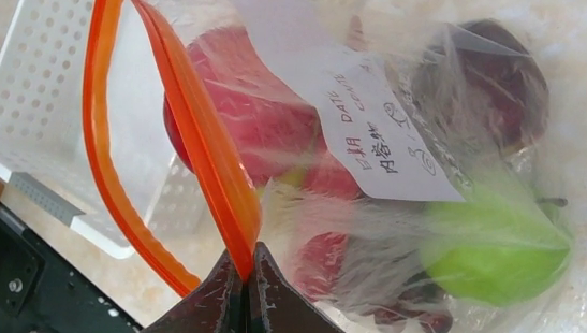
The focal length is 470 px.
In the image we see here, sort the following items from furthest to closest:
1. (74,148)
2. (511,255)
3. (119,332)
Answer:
(74,148)
(119,332)
(511,255)

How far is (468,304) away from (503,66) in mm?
154

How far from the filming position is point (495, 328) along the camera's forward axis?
304 mm

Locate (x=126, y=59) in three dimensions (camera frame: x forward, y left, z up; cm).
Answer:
(43.4, 15.9, 10.1)

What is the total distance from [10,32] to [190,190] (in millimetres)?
209

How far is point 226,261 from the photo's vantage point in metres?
0.120

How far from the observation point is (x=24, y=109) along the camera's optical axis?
40.8 cm

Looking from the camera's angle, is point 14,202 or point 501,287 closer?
point 501,287

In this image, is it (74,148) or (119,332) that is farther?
(74,148)

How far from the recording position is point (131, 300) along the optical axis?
1.338 feet

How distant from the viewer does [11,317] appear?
0.450m

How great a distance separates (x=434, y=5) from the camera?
0.342m

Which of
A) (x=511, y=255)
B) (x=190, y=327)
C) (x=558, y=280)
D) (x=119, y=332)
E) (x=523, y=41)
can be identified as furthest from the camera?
(x=119, y=332)

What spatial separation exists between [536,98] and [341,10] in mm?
151

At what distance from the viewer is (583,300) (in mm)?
291

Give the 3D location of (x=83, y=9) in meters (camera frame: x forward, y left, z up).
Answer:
(0.423, 0.196, 0.146)

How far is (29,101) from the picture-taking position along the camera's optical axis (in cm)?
41.0

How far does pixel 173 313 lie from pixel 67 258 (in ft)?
1.356

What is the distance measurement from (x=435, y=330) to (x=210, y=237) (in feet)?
0.614

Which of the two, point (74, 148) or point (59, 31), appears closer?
point (59, 31)

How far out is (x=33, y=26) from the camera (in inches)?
15.37

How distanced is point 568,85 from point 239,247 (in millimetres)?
277

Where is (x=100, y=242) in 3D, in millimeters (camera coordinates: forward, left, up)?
(322, 139, -54)
